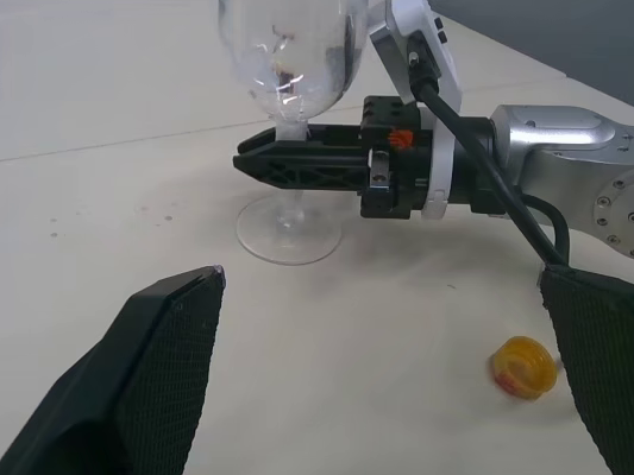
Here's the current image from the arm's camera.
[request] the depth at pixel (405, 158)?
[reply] approx. 9.7 in
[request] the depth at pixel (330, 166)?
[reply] approx. 10.0 in
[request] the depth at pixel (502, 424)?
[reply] approx. 9.0 in
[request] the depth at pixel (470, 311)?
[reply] approx. 11.2 in
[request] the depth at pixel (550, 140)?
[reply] approx. 9.3 in
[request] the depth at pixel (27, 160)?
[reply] approx. 13.3 in
